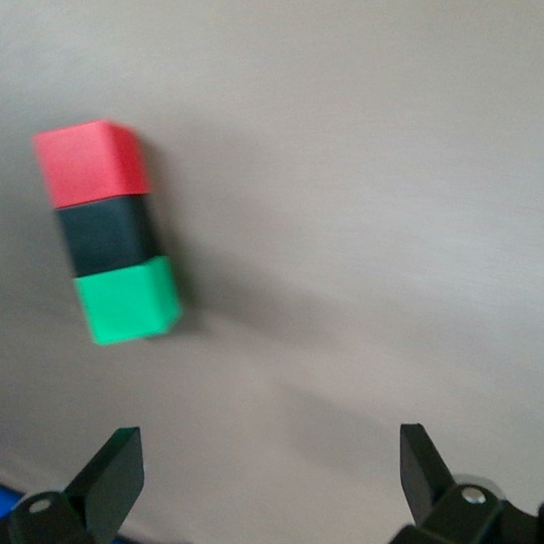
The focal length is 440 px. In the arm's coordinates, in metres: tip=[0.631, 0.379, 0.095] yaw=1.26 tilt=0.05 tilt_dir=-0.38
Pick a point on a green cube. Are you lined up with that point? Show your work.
Green cube: at (130, 303)
Going straight down, the gripper lands at: (281, 346)
Offset right in the image ≈ -0.074 m
Offset up in the image ≈ 0.036 m
Image right, in the arm's axes = (cos(yaw), sin(yaw)) = (cos(1.26), sin(1.26)) = (0.306, 0.952)
Image up, in the arm's axes = (-sin(yaw), cos(yaw)) = (-0.952, 0.306)
Move = offset right * image right + offset up * image up = -0.074 * (0.306, 0.952) + 0.036 * (-0.952, 0.306) = (-0.057, -0.059) m
Goal = tip + move = (0.631, 0.379) + (-0.057, -0.059) = (0.574, 0.320) m
Length of the move = sqrt((-0.057)^2 + (-0.059)^2) = 0.082 m
Lined up (within 0.02 m)? 0.082 >= 0.02, so no
